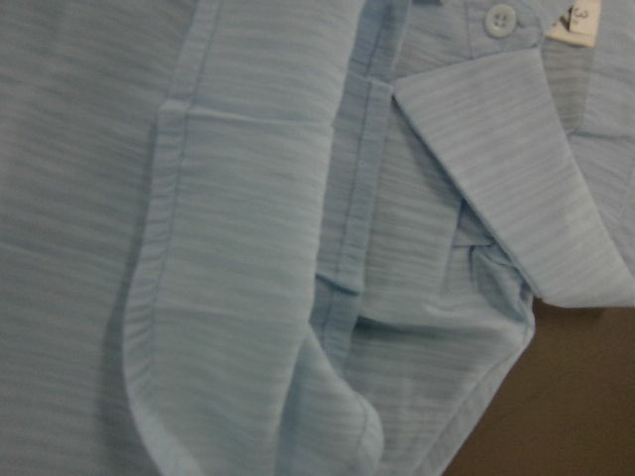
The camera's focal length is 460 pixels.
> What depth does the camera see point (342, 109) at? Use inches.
approx. 6.4 inches
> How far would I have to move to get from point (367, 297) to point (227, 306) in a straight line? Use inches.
approx. 1.9 inches
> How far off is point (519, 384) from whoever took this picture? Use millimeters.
approx. 174 millimeters
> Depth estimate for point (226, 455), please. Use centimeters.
approx. 13.8 centimeters
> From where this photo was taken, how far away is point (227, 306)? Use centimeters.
approx. 13.7 centimeters
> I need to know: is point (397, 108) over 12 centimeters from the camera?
yep
